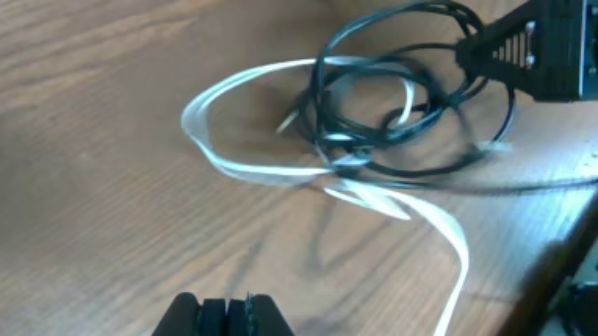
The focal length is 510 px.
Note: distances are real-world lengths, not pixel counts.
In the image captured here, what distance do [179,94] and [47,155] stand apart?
11.5 cm

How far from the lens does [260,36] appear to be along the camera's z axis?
0.46 meters

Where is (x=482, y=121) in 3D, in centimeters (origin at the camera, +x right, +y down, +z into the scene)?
(18.4, -4.9, 54.6)

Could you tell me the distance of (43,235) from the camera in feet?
1.06

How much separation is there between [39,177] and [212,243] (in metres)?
0.13

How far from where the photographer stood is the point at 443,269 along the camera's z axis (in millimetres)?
455

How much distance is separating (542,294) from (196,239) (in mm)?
322

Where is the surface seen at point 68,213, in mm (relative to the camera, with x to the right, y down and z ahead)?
(-160, 32, 335)

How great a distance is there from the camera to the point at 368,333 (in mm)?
403

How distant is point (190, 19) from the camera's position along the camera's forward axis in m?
0.44

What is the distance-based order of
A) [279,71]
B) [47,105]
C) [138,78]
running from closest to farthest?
[47,105] < [138,78] < [279,71]

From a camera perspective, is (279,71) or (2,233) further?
(279,71)

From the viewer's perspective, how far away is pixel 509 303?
1.549 feet

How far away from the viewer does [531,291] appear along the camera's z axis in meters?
0.49

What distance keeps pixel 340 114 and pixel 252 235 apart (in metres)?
0.14

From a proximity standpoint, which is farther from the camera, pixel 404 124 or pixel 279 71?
pixel 404 124

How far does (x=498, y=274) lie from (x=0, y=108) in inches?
17.10

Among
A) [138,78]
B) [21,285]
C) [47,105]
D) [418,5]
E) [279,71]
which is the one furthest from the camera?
[418,5]

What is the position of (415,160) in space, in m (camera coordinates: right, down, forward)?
(0.105, -0.008, 0.487)

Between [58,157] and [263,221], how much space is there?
0.16 m

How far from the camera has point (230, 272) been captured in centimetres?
37.2

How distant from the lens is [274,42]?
0.47 m
